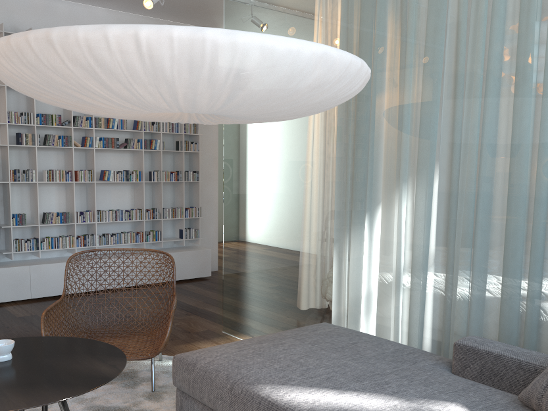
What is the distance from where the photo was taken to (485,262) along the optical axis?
264 centimetres

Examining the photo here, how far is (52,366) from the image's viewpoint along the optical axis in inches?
88.3

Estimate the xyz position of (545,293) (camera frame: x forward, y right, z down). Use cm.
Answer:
(242, 115, 37)

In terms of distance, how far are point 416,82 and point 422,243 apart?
0.81 metres

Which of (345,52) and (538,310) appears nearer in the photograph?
(345,52)

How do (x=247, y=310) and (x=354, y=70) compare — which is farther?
(x=247, y=310)

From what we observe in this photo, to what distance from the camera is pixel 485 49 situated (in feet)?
8.62

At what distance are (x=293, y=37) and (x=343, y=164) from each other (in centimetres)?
90

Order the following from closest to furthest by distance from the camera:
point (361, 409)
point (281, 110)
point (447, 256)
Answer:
point (361, 409) < point (281, 110) < point (447, 256)

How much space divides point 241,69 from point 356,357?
1.35 metres

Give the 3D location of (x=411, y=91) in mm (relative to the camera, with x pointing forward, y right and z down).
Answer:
(2952, 694, -572)

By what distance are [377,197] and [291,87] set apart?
1351mm

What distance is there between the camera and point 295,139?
3660 millimetres

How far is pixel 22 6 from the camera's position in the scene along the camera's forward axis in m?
5.48

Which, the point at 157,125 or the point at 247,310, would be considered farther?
the point at 157,125

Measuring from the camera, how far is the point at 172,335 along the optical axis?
429 centimetres

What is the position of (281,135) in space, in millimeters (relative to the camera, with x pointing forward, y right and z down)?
(3764, 52, -450)

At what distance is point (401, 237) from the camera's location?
3021 mm

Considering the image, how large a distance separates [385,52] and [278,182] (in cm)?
112

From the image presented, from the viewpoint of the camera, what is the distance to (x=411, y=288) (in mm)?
2976

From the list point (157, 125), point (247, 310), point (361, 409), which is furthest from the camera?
point (157, 125)

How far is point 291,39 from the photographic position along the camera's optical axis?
5.90 ft

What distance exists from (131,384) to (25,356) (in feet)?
3.40
